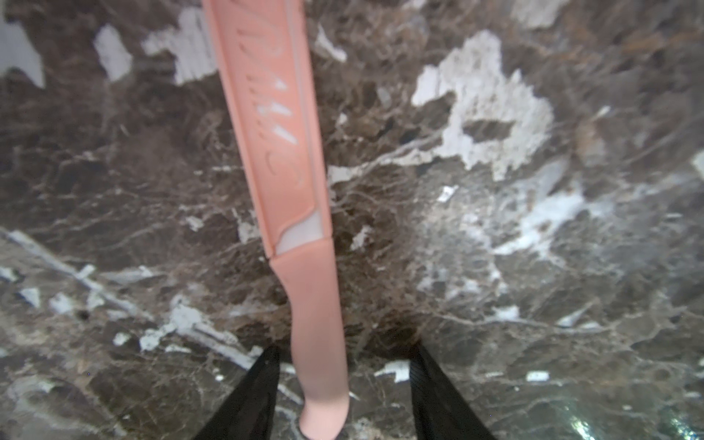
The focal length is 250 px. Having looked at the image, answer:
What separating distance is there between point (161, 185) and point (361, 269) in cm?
6.2

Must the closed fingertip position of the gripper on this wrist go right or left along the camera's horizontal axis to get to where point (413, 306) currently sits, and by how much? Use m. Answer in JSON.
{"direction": "right", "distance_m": 0.024}

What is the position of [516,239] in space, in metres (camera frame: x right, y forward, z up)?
(0.052, 0.074, -0.006)

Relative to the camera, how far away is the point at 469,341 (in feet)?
0.300

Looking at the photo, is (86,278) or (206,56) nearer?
(206,56)

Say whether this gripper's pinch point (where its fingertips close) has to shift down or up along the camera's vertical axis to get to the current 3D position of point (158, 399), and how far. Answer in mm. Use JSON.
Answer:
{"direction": "down", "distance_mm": 23}

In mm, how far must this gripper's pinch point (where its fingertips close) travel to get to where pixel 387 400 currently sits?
31

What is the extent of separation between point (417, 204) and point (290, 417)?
0.106 m

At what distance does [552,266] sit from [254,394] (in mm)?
97

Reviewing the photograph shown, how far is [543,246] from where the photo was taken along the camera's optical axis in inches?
2.95

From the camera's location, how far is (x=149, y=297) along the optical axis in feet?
0.274

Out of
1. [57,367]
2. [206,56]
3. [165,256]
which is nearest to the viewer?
[206,56]

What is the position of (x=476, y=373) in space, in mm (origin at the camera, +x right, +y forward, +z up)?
(53, 98, -58)

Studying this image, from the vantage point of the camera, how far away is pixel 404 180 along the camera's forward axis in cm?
6.7

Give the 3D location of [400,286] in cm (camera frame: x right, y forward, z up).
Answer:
(1.9, 8.1, -2.1)

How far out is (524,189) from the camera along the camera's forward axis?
68 mm

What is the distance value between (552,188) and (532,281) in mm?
30

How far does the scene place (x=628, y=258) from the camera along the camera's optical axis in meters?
0.076

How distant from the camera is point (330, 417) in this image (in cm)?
9.5

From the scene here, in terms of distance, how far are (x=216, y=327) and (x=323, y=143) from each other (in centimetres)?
7.3

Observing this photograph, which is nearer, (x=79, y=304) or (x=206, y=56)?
(x=206, y=56)

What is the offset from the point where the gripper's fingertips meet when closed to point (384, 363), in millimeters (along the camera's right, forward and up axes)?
(16, 1, -2)

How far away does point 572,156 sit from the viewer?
64mm

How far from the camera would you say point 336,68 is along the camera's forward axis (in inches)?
2.23

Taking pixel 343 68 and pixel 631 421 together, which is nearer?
pixel 343 68

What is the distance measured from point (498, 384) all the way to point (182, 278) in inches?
4.98

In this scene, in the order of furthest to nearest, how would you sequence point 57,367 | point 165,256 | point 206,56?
point 57,367 > point 165,256 > point 206,56
